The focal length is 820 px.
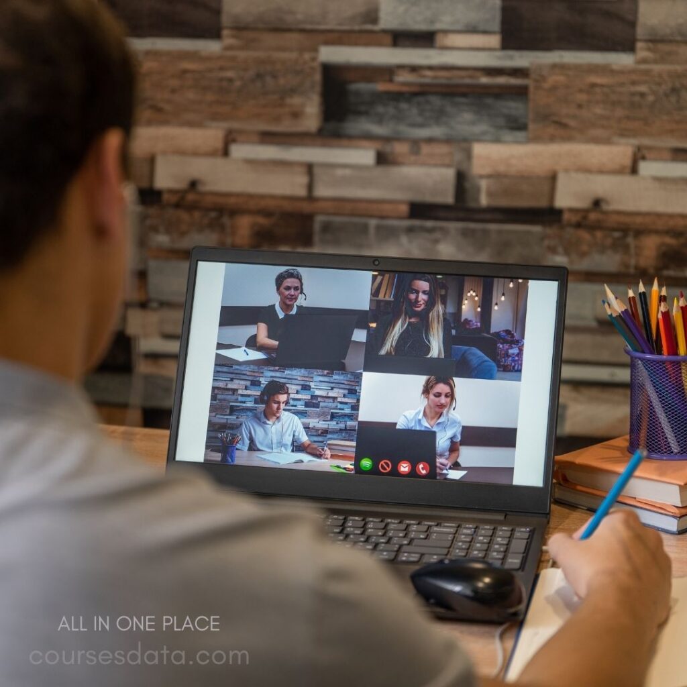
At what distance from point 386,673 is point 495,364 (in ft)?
2.08

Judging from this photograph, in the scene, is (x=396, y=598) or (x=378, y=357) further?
(x=378, y=357)

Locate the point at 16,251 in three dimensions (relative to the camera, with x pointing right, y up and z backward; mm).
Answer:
(-165, 46, -411)

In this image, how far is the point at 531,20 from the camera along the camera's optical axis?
173 centimetres

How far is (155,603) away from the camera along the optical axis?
391 millimetres

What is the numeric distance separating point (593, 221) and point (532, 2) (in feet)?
1.56

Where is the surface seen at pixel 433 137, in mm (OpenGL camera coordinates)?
(197, 453, -1794)

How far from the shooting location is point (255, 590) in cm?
40

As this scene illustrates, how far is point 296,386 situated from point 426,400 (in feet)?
0.54

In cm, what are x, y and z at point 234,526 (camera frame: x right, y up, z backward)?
(-5, -9, -41)

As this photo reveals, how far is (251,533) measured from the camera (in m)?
0.41

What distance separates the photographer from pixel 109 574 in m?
0.38

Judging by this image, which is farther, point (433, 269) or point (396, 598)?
point (433, 269)

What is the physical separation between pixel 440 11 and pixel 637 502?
1.19m

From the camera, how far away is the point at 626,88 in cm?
171

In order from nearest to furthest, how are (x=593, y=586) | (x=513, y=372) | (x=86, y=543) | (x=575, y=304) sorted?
(x=86, y=543) → (x=593, y=586) → (x=513, y=372) → (x=575, y=304)

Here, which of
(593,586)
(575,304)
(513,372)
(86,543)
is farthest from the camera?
(575,304)

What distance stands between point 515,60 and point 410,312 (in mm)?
939

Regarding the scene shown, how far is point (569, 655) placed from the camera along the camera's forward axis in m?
0.62

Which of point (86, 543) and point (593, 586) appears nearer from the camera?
point (86, 543)

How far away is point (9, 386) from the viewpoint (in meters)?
0.41

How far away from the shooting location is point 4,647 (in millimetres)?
387

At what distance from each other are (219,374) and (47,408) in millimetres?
640
